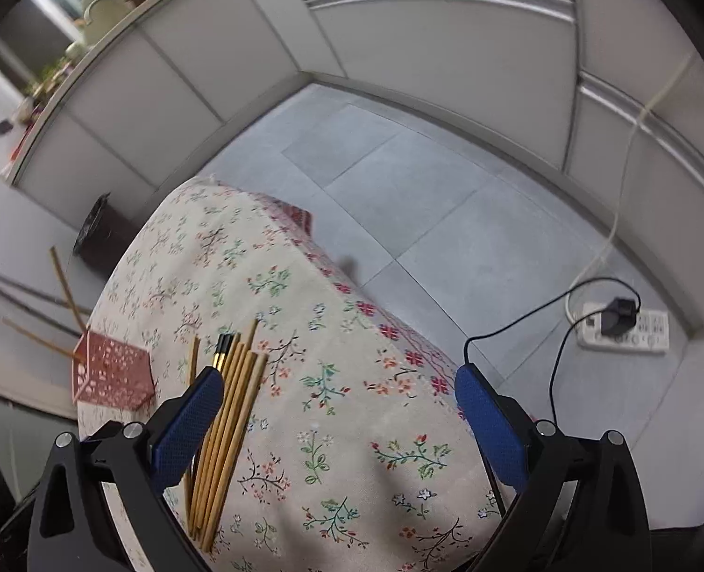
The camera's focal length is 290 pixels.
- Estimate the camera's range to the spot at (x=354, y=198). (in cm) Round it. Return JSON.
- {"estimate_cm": 66}
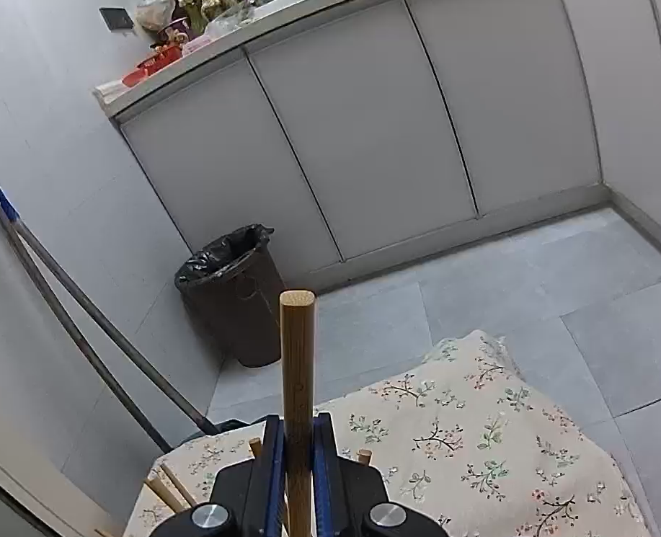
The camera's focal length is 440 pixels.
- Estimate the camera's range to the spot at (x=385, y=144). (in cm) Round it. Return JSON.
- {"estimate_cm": 111}
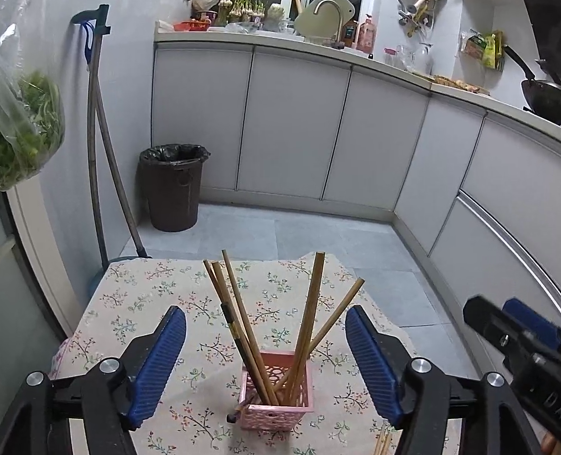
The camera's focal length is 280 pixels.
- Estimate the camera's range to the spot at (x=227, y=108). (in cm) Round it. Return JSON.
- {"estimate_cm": 106}
